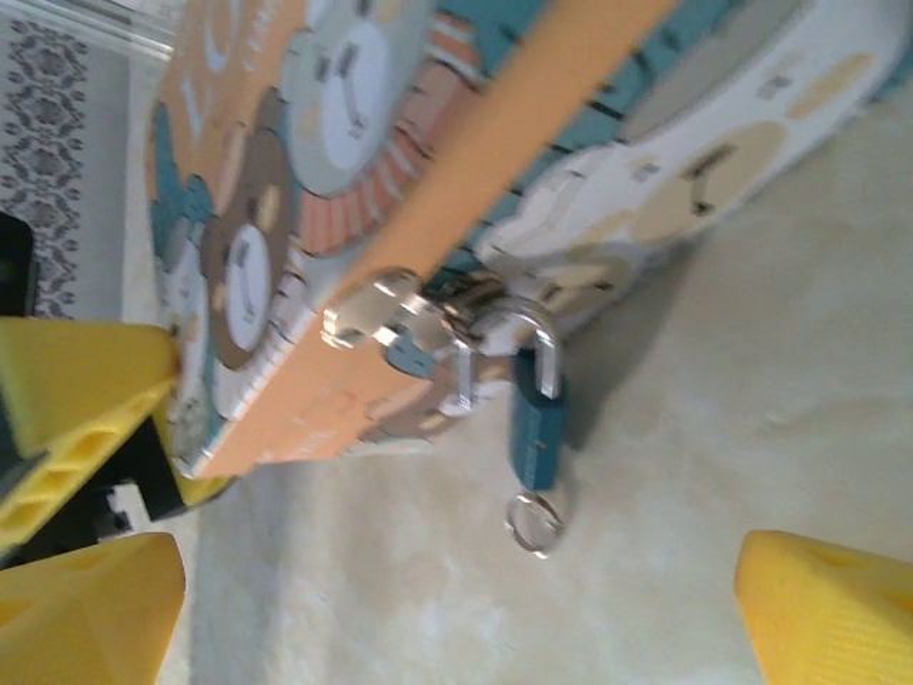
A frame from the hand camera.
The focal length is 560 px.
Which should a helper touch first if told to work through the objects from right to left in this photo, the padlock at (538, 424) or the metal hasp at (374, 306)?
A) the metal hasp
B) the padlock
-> B) the padlock
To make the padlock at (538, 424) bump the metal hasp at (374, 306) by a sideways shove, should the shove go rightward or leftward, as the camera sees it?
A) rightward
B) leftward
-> B) leftward
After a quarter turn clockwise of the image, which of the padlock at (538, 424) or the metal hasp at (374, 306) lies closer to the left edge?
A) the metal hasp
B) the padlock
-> B) the padlock
